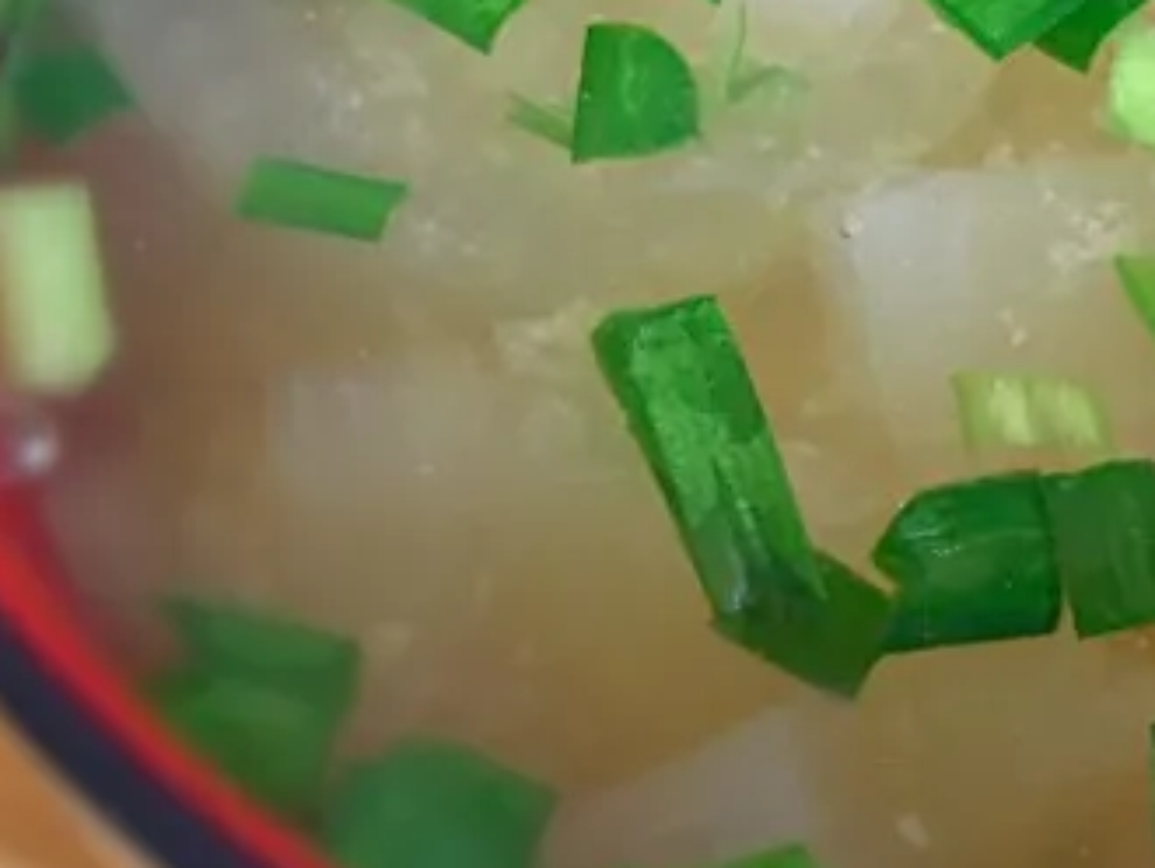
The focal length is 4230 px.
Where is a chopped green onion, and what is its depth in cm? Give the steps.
Pixel: (708, 453)
Opposite edges: (649, 313), (775, 596)
Apparent span = √((775 - 649)² + (596 - 313)²) = 310 px
True span ≈ 1.2 cm
Distance = focal length · true span / apparent span = 4230 · 1.2 / 310 = 16.4 cm
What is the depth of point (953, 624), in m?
0.161
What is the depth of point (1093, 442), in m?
0.167
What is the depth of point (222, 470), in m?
0.163
